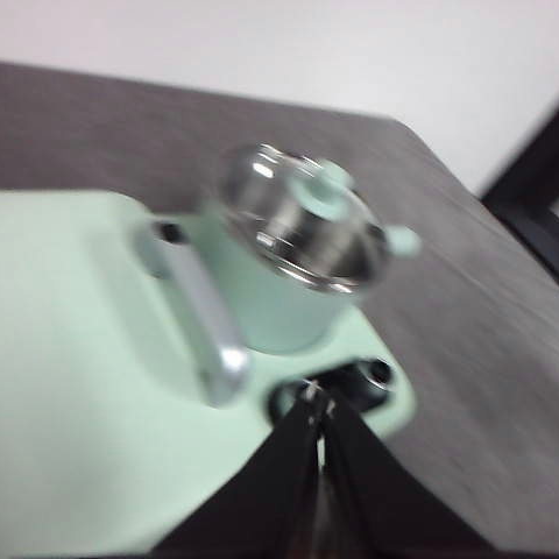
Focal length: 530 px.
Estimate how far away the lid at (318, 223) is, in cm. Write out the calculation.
Real span ~ 14.8 cm
Endpoints: (226, 176), (387, 259)
Apparent span = sqrt((387 - 226)**2 + (259 - 176)**2) = 181 px
Depth = focal length * real span / apparent span = 530 * 14.8 / 181 = 43.3 cm
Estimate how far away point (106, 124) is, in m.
0.61
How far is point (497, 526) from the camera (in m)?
0.50
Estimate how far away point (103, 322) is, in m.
0.34
